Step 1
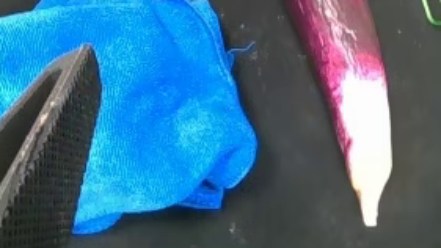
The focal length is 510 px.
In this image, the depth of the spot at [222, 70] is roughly 10 inches.
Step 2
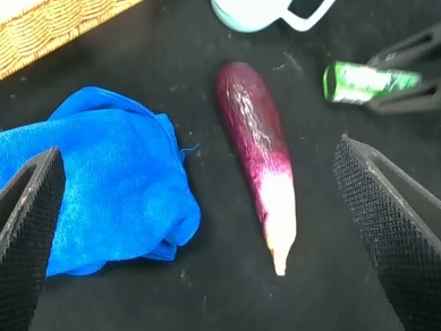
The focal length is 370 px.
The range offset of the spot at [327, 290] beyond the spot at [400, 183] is 8 inches.
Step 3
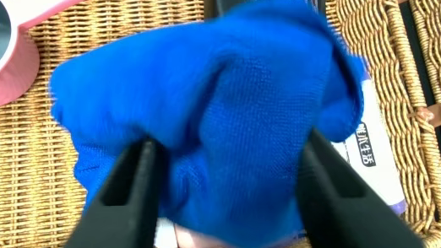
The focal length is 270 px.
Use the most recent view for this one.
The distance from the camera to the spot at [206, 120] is 3 inches.
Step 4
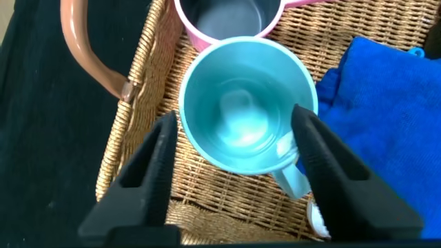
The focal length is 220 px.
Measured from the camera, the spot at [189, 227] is 7 inches away.
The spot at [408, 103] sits 6 inches from the camera.
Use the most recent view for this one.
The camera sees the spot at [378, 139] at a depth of 6 inches.
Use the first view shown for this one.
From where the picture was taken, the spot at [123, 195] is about 9 inches away.
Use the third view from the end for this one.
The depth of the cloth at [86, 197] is 9 inches.
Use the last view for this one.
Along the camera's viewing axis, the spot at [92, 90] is 9 inches out.
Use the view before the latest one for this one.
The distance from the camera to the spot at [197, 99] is 3 inches.
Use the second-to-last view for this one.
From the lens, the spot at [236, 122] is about 3 inches away.
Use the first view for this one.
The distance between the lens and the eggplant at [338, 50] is 11 inches.
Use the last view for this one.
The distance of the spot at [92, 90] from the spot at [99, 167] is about 3 inches.
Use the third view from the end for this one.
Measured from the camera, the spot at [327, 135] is 14 inches away.
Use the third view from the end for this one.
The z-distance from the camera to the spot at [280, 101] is 13 inches.
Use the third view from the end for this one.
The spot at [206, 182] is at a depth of 12 inches.
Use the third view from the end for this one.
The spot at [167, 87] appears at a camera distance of 12 inches.
